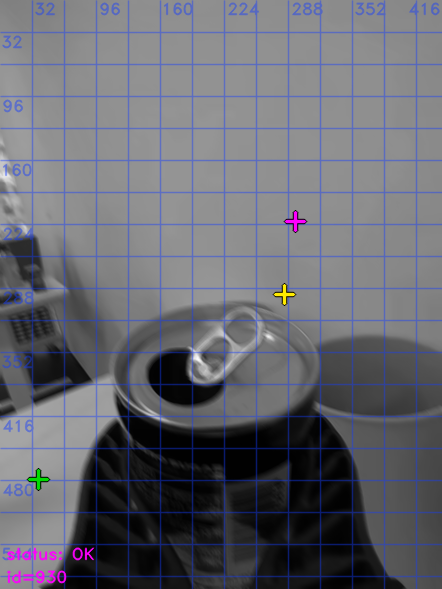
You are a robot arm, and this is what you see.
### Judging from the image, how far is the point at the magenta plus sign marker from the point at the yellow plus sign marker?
Around 0.123 metres.

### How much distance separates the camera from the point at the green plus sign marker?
Around 0.604 metres.

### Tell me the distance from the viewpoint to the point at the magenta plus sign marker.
Around 0.522 metres.

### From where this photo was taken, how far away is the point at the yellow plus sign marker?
Around 0.587 metres.

